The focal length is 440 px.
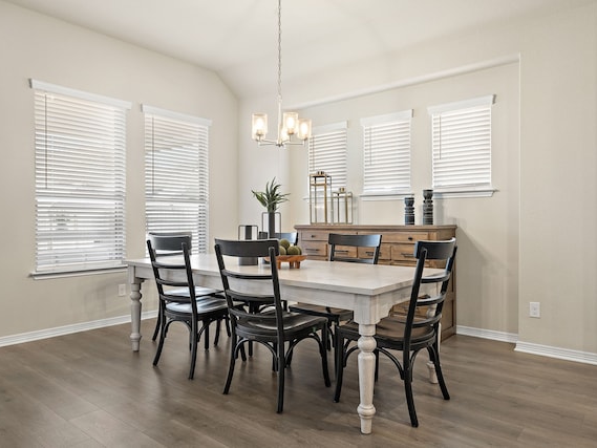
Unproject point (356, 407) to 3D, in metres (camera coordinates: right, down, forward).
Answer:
(0.34, 1.09, 2.60)

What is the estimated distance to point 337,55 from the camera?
4.87 metres

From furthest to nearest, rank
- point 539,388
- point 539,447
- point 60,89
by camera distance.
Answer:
point 60,89
point 539,388
point 539,447

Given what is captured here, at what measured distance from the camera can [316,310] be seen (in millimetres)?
3318

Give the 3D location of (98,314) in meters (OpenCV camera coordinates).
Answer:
(-2.11, 0.95, 4.67)

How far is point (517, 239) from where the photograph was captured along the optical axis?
3983 millimetres

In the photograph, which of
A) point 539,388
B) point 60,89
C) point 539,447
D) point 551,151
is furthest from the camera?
point 60,89

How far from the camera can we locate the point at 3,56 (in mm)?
4010

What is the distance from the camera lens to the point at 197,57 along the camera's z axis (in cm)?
539

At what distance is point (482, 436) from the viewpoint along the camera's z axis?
2222 millimetres

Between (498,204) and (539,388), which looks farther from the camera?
(498,204)

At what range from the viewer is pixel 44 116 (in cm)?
429

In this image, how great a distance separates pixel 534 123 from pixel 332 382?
8.90ft

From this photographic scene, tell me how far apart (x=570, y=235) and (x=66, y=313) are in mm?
4675

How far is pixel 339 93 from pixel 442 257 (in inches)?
121

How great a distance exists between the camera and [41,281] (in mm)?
4266

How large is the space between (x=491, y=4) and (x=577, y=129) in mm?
1282

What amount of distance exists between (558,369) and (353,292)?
208cm

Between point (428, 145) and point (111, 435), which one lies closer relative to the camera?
point (111, 435)

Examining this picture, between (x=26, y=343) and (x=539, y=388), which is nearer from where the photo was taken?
(x=539, y=388)

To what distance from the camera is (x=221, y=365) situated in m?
3.38

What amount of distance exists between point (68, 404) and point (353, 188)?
11.6ft

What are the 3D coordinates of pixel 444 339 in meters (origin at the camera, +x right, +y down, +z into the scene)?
(1.36, 1.07, 4.07)
